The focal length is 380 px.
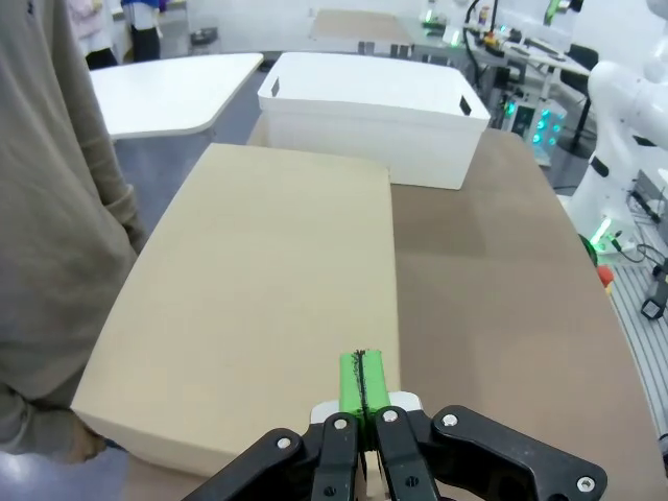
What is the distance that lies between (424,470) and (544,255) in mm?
532

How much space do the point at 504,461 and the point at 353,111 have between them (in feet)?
1.654

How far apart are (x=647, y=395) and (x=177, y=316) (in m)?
0.740

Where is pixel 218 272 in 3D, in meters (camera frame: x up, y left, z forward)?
(-0.013, 0.095, 0.297)

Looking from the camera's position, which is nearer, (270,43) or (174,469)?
(174,469)

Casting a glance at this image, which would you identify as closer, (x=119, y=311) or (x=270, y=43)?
(x=119, y=311)

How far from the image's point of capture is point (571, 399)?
1.171 ft

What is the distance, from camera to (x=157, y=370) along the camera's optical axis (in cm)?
23.1

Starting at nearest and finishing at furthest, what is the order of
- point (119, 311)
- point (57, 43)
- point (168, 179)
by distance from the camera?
point (119, 311)
point (57, 43)
point (168, 179)

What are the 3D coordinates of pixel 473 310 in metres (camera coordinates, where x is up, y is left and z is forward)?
(-0.065, -0.168, 0.441)

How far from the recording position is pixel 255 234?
1.086 ft

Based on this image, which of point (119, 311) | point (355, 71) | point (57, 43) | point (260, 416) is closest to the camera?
point (260, 416)

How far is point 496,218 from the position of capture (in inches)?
22.46

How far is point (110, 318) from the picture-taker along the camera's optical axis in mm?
251

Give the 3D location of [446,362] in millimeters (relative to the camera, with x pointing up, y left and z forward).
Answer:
(-114, -119, 390)

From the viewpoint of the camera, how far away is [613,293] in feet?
2.116

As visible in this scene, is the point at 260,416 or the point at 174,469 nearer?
the point at 260,416

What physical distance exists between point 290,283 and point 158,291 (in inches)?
4.19

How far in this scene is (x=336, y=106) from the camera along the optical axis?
0.508 metres

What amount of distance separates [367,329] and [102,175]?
1.468 feet

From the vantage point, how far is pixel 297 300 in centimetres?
28.6

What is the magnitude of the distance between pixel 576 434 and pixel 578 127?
310.8 cm

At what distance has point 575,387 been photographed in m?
0.367
